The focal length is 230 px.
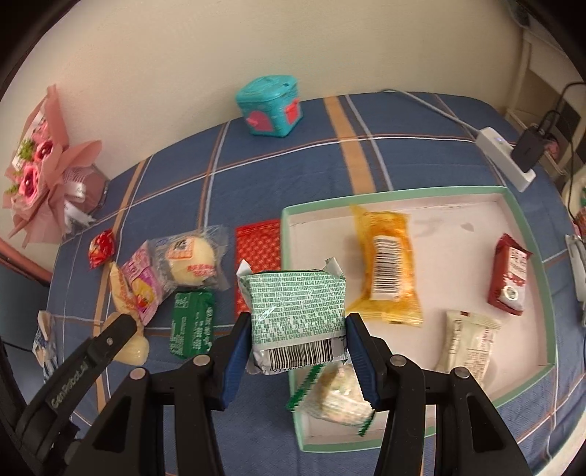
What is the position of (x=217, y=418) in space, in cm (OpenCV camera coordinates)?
(-8.4, 16.9, 18.2)

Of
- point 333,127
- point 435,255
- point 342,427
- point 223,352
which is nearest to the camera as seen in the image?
point 223,352

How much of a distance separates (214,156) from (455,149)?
38.4cm

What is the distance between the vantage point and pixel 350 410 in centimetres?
14.4

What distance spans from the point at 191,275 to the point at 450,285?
261mm

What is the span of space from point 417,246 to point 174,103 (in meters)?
0.476

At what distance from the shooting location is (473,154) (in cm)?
23.9

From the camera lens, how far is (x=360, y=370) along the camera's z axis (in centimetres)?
8.3

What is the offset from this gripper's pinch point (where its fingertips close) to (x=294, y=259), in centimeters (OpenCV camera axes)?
(-0.4, -3.5, 10.1)

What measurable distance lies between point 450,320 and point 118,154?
67.7 centimetres

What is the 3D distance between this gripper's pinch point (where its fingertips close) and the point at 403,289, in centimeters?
8.7

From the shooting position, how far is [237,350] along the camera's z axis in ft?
0.272

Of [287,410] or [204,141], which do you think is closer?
[287,410]

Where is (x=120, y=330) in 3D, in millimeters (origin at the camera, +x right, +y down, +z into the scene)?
(-129, 53, 122)

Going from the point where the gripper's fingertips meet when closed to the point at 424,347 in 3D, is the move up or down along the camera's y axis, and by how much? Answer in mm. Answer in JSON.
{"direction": "down", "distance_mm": 45}

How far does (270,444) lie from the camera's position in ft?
0.536

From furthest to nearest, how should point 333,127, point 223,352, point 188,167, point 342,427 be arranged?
point 188,167, point 333,127, point 342,427, point 223,352

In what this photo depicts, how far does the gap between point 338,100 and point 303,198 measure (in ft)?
0.802

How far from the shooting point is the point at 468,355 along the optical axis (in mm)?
142

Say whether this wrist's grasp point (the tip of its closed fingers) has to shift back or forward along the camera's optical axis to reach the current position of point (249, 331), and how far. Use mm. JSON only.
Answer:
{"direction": "back", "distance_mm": 30}

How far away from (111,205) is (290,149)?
16.50 inches

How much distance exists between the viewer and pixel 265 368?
92mm

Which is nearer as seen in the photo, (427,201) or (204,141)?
(427,201)

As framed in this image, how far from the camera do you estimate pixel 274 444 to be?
0.163 metres

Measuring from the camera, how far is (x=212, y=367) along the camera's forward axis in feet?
0.235

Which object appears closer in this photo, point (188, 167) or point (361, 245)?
point (361, 245)

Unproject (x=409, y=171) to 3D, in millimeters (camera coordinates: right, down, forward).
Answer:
(142, -109, 244)
